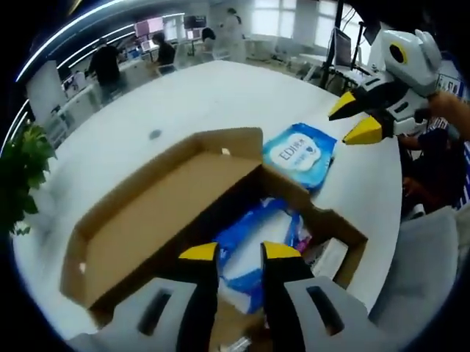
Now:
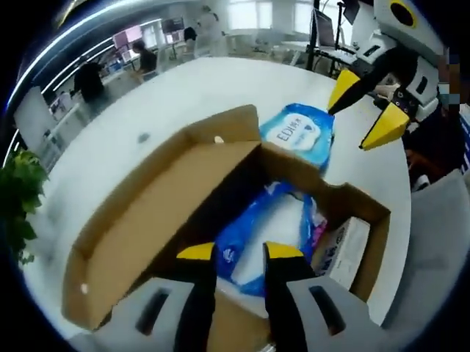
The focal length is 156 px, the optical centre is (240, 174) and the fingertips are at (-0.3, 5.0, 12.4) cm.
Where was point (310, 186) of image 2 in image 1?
[300, 206]
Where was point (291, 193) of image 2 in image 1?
[283, 208]
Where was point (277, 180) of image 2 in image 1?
[272, 196]
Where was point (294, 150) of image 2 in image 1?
[293, 170]
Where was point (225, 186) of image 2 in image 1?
[225, 197]
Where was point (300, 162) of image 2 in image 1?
[293, 185]
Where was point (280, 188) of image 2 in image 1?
[274, 203]
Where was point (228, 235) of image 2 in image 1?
[224, 237]
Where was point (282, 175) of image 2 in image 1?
[277, 193]
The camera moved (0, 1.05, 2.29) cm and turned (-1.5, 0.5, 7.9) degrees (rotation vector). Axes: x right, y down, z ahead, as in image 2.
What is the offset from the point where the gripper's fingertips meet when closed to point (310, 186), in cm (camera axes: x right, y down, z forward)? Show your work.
Same point in image 1: (300, 206)
Lens distortion: small
Corrected for the turn = (300, 206) rotated by (1.5, -0.5, -7.9) degrees = (302, 193)
Disparity in x = 302 − 310 = -8 px, too small to triangulate
Estimated depth ≈ 14.3 cm
Right of the camera ≈ 6.9 cm
Down from the camera ≈ 1.2 cm
From the fingertips = (right, down, depth) − fingertips = (6.9, 1.2, 14.3) − (-0.3, 5.0, 12.4) = (7.2, -3.8, 1.9) cm
Between the fingers? no
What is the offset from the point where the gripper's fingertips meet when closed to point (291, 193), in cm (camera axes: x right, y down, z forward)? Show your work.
Same point in image 1: (283, 208)
Lens distortion: small
Corrected for the turn = (283, 208) rotated by (1.5, -0.5, -7.9) degrees = (285, 198)
Disparity in x = 285 − 291 = -6 px, too small to triangulate
Estimated depth ≈ 17.4 cm
Right of the camera ≈ 5.9 cm
Down from the camera ≈ 2.2 cm
From the fingertips = (right, down, depth) − fingertips = (5.9, 2.2, 17.4) − (-0.3, 5.0, 12.4) = (6.2, -2.8, 5.0) cm
Between the fingers? no
